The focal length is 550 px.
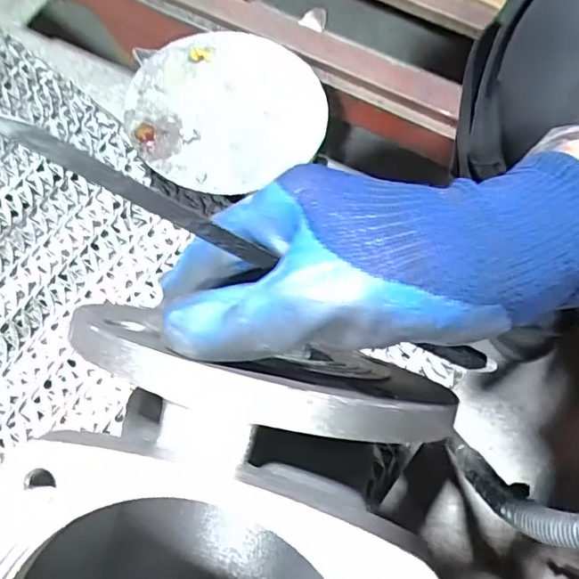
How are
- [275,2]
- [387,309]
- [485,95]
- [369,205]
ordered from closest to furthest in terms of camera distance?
[387,309] → [369,205] → [485,95] → [275,2]

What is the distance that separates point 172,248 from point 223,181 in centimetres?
7.3

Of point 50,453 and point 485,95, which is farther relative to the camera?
point 485,95

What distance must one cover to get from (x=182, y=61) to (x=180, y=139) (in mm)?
82

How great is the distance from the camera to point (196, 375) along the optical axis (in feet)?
0.60

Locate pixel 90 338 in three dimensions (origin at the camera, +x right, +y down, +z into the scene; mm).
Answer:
(-73, 18, 204)

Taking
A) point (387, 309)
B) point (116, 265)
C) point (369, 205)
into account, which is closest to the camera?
point (387, 309)

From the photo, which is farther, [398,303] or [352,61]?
[352,61]

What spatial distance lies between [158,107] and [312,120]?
130 millimetres

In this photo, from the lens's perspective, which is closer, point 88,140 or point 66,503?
point 66,503

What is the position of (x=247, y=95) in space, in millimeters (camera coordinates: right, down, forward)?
(-36, -167, 476)

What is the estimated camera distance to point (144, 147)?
445 mm

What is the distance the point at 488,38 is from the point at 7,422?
1.313ft

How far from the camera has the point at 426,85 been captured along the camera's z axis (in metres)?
0.63

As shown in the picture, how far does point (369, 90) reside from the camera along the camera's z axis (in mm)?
652

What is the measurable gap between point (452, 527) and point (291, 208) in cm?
51.3

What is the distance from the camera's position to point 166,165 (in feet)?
1.43

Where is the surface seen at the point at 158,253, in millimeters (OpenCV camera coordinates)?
(-110, -30, 463)

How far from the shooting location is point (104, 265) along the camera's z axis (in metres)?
0.46

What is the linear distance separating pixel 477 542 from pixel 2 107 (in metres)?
0.63

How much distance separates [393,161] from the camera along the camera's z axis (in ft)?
2.48

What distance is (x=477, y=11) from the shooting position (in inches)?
27.53

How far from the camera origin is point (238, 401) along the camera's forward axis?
0.588 feet
